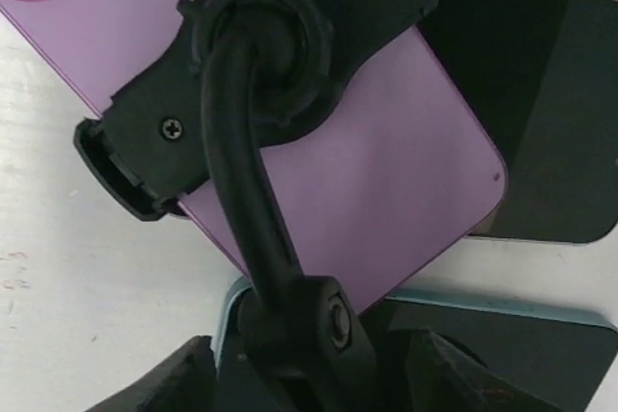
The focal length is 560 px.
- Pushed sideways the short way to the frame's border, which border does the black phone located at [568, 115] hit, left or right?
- right
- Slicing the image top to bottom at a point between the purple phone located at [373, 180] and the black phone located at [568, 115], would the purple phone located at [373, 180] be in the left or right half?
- left
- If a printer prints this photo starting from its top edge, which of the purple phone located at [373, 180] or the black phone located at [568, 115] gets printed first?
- the black phone
